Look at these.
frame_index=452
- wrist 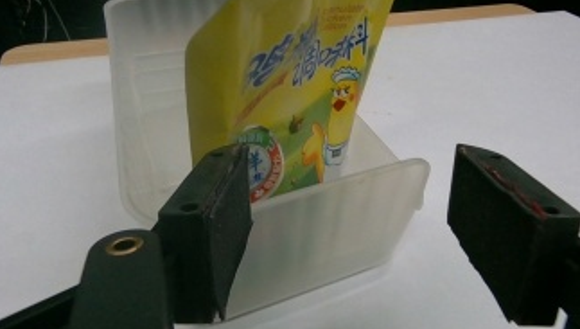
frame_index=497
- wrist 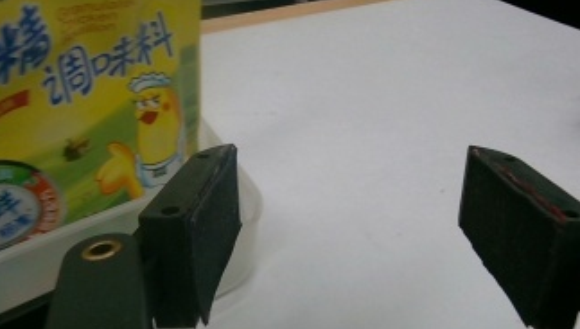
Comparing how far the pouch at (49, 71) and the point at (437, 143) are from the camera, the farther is the point at (437, 143).
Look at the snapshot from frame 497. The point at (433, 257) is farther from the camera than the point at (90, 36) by 8.2 cm.
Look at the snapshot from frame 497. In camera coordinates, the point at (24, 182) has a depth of 14.3 cm.
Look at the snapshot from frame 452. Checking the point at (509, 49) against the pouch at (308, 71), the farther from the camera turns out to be the point at (509, 49).
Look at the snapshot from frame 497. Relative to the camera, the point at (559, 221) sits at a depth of 6.6 cm.
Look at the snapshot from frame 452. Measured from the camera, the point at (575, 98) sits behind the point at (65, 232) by 14.6 cm.
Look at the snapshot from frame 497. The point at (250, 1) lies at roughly 169.7 cm from the camera.
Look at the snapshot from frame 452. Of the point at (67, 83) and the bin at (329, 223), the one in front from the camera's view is the bin at (329, 223).
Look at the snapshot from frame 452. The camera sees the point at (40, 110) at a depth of 33.8 cm.
